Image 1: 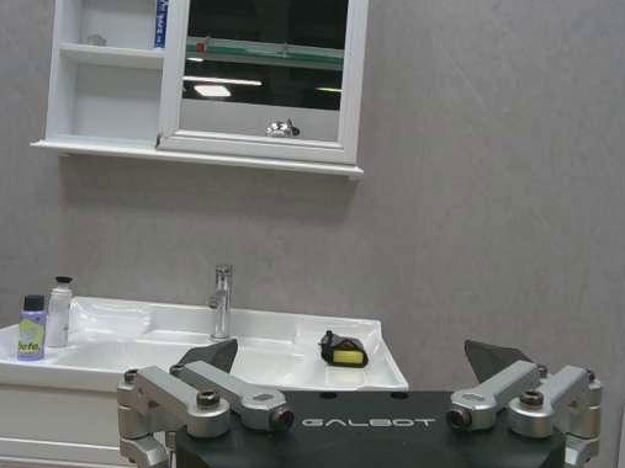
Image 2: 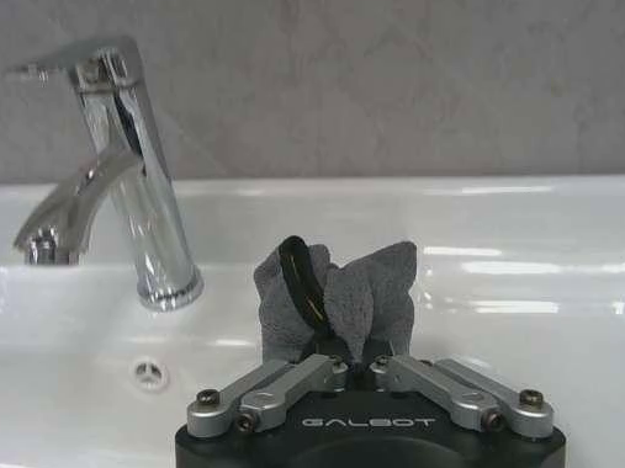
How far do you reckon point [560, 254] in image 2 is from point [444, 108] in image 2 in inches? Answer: 5.7
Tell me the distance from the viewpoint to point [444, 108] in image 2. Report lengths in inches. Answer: 14.2
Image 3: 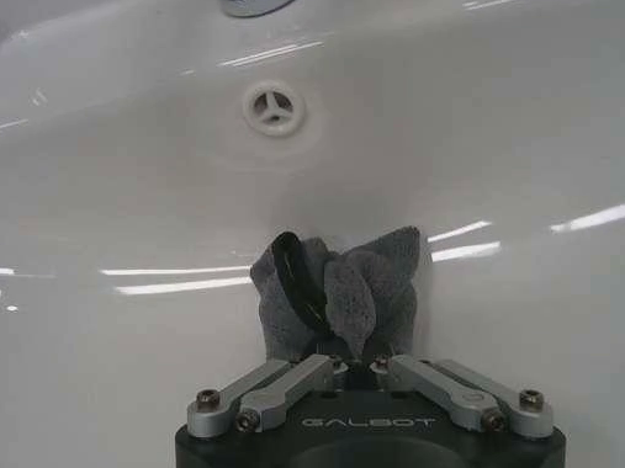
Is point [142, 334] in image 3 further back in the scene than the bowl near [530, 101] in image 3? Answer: Yes.
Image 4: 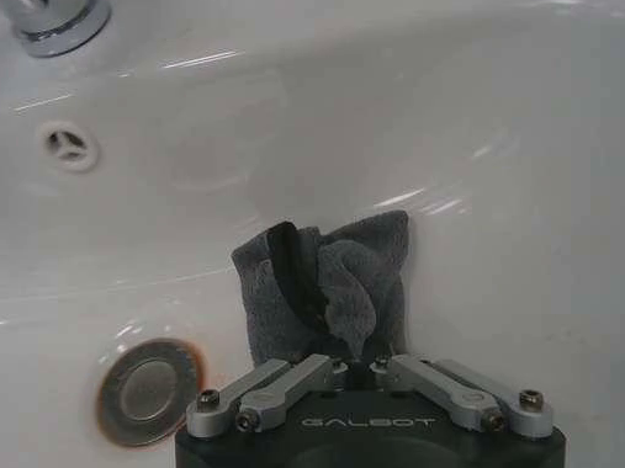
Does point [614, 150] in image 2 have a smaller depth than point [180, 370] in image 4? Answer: No.
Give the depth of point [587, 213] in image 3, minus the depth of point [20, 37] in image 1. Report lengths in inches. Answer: -41.4
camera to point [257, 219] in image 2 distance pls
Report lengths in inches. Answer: 15.5
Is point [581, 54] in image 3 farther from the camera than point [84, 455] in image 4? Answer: No.
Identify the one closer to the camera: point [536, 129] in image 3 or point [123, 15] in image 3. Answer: point [536, 129] in image 3
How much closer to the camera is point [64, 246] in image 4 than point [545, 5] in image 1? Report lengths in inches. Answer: 37.4
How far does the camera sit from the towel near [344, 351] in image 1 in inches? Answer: 41.4
